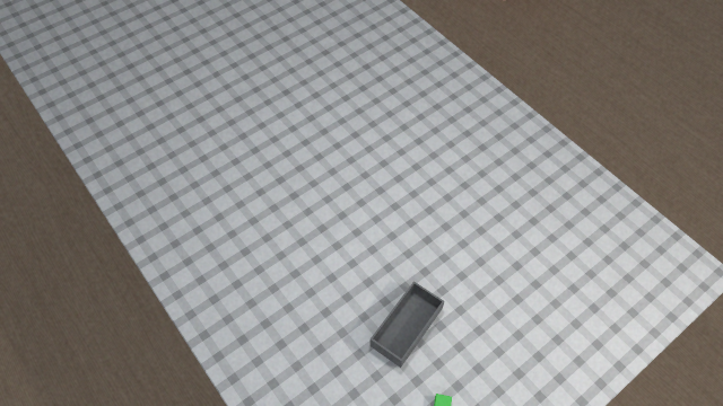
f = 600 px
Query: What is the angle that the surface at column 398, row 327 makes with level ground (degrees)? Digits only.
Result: 0
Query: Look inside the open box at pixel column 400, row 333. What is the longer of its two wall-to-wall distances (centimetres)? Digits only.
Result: 13.4
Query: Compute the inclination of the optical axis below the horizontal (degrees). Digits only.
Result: 58
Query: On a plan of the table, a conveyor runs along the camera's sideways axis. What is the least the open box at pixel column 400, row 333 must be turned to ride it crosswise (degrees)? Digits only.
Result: 36
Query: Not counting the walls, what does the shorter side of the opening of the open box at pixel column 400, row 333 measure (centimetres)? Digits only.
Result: 6.2
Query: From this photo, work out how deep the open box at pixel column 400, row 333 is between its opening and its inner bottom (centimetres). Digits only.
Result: 3.4
